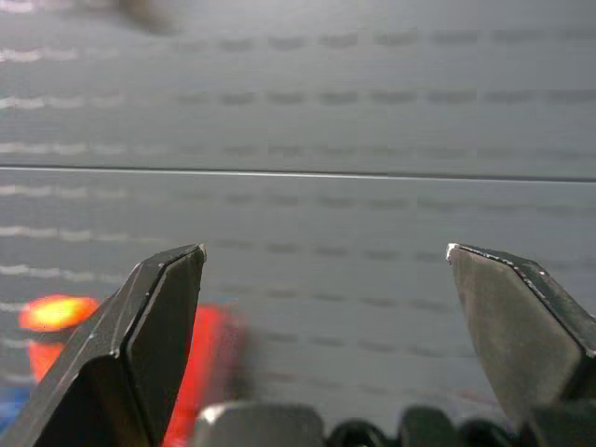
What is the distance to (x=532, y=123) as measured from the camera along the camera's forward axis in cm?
15.3

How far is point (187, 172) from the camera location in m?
0.191

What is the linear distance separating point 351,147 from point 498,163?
0.065 m

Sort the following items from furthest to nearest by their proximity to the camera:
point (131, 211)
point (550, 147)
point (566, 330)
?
point (131, 211) → point (550, 147) → point (566, 330)

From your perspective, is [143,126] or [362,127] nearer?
[362,127]

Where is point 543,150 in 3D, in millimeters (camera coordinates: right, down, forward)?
(105, -32, 154)

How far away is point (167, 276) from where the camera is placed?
0.253 feet

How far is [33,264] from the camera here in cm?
22.2

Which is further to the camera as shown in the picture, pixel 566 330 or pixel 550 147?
pixel 550 147

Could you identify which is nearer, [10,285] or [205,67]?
[205,67]

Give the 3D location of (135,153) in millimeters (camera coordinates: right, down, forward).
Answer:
(-87, -39, 195)

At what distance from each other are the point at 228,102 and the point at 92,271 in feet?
0.421

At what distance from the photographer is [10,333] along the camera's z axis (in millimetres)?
236

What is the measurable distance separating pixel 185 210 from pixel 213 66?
0.074m

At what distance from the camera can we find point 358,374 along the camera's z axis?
0.625 ft

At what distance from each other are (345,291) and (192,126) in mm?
114

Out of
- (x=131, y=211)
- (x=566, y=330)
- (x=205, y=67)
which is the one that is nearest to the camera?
(x=566, y=330)

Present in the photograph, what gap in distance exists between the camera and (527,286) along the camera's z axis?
74mm

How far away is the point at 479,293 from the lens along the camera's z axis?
0.090 meters

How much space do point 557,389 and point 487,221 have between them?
112mm

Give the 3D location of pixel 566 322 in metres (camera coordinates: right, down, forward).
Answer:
(0.048, 0.017, 0.065)

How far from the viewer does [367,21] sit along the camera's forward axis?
159mm

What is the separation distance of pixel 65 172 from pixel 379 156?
173 mm
